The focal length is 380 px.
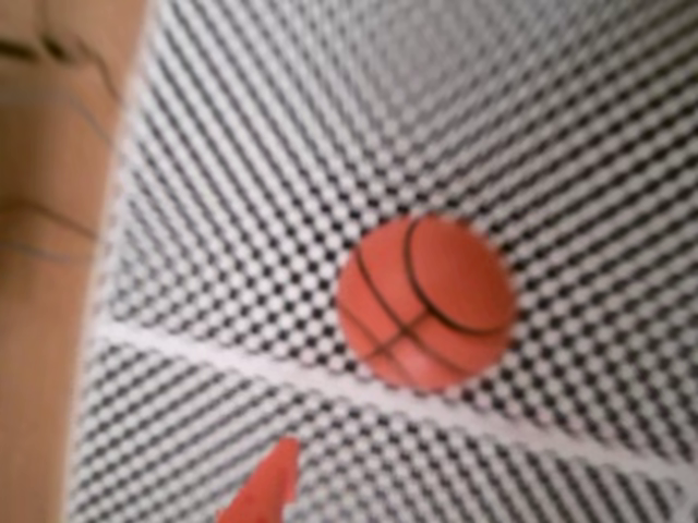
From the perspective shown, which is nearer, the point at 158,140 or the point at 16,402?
the point at 158,140

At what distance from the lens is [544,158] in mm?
169

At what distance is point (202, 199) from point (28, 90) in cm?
78.4

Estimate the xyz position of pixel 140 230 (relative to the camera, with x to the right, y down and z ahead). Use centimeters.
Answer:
(-11.1, -2.0, 20.3)

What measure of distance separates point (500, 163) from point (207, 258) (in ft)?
0.50

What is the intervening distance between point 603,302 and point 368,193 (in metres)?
0.12

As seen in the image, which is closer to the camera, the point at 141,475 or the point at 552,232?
the point at 552,232

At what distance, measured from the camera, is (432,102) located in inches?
6.72

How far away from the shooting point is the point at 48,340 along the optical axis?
49.3 cm

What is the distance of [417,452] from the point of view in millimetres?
191

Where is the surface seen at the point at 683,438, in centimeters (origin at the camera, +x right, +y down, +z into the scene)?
(15.6, 8.0, 17.1)

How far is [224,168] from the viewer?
0.637 feet

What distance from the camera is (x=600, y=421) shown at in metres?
0.17

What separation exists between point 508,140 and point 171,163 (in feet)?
0.54

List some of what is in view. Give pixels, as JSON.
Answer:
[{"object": "basketball", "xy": [425, 302]}]

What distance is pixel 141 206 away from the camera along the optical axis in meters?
0.20

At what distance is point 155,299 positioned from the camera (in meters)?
0.21

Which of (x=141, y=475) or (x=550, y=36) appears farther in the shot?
(x=141, y=475)
